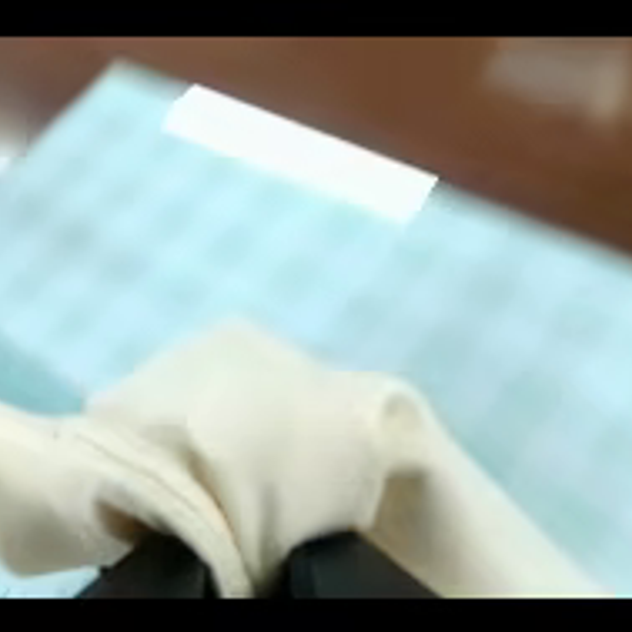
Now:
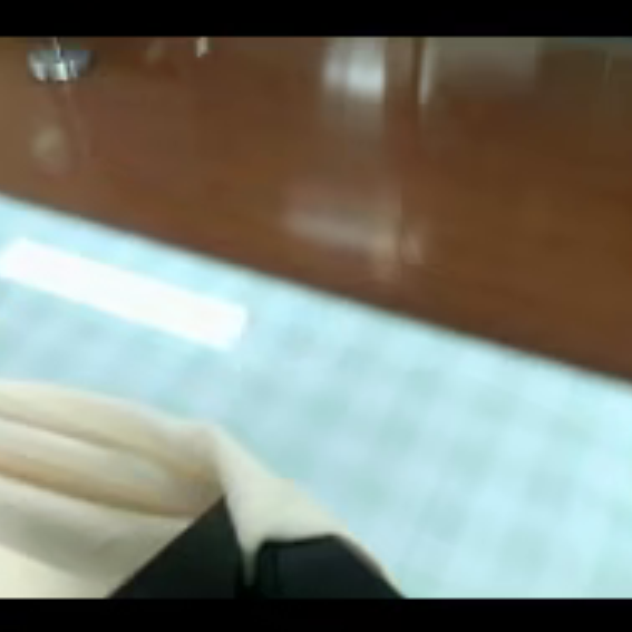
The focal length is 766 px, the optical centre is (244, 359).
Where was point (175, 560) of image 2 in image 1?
on the gripper
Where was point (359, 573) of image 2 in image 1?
on the gripper
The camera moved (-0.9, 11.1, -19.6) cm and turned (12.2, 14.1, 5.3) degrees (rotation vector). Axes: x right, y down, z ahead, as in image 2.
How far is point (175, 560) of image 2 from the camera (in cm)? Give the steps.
Match in image 1: it moves with the camera, so can't triangulate
Estimated depth: about 14.8 cm
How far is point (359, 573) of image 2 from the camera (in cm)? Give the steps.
Match in image 1: it moves with the camera, so can't triangulate
Estimated depth: about 14.3 cm
